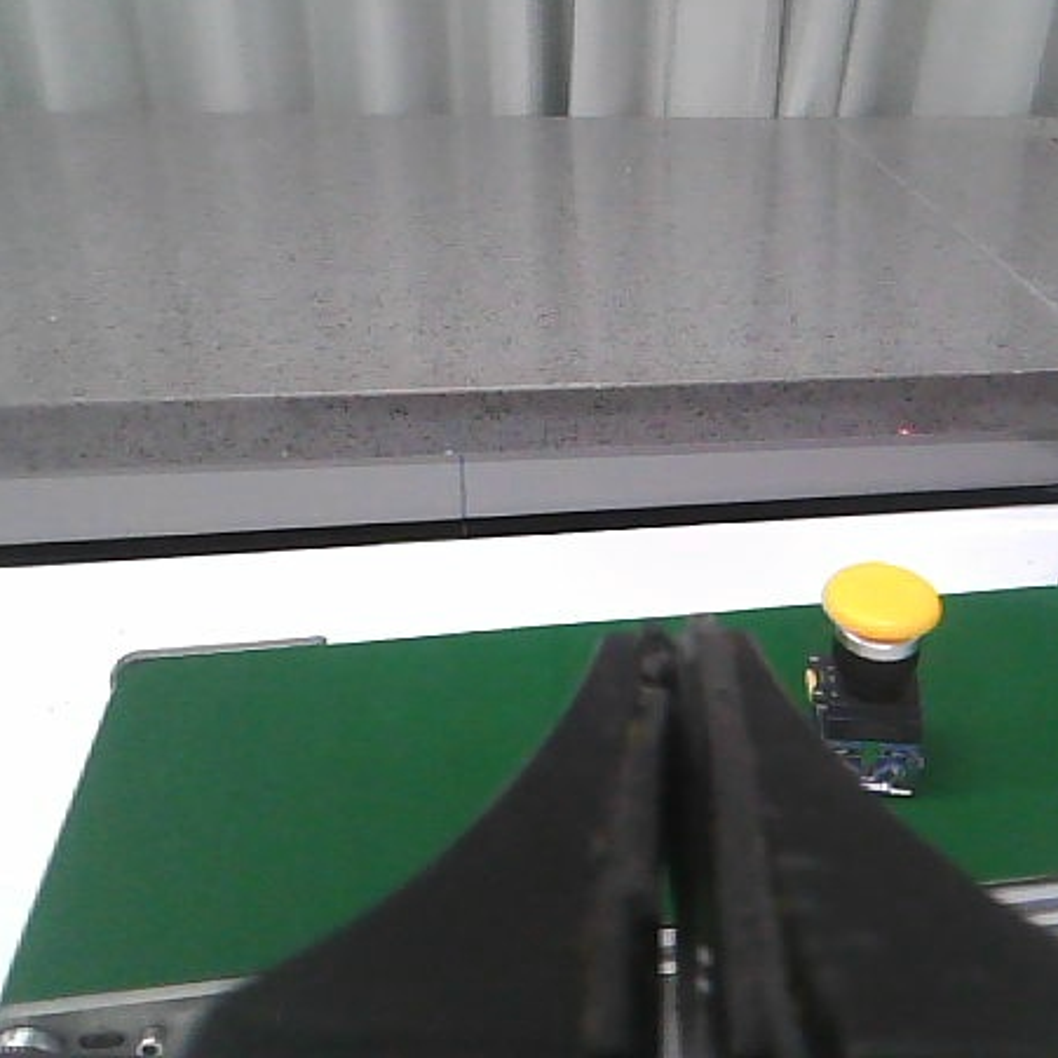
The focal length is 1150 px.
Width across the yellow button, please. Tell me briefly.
Just about 3.8 cm.
